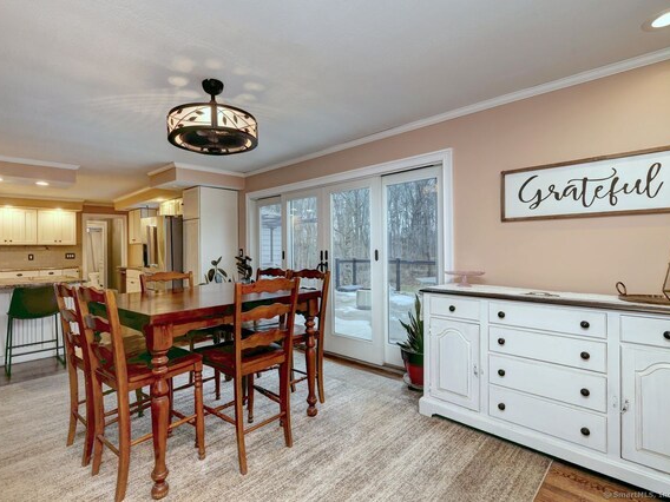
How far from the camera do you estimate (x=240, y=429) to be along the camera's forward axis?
1.94m

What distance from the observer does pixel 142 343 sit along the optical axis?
2.38 metres

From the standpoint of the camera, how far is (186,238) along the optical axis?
205 inches

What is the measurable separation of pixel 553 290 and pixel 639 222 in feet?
2.11

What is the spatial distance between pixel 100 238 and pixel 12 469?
753cm

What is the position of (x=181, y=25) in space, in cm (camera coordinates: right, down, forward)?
(-79, -116, 177)

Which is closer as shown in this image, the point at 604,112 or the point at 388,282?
the point at 604,112

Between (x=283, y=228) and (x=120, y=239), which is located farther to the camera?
(x=120, y=239)

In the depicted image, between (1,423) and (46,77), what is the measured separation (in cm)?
246

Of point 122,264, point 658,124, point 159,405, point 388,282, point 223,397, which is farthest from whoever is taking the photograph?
point 122,264

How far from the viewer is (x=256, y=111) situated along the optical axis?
2.94 meters

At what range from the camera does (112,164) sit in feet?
14.8

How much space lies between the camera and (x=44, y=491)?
5.77ft

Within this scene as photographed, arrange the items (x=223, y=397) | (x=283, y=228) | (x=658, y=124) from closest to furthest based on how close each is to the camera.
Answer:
1. (x=658, y=124)
2. (x=223, y=397)
3. (x=283, y=228)

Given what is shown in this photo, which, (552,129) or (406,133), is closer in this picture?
(552,129)

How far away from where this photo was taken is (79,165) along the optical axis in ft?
14.9

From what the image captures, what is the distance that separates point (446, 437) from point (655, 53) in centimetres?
269

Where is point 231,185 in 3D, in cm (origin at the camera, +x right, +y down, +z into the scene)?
(-154, -97, 516)

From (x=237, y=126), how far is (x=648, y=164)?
98.3 inches

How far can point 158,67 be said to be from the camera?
2167 millimetres

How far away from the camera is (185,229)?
5216 mm

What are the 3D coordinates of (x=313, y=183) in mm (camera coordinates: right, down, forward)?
(-271, -826, 4248)

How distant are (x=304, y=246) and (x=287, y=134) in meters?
1.45
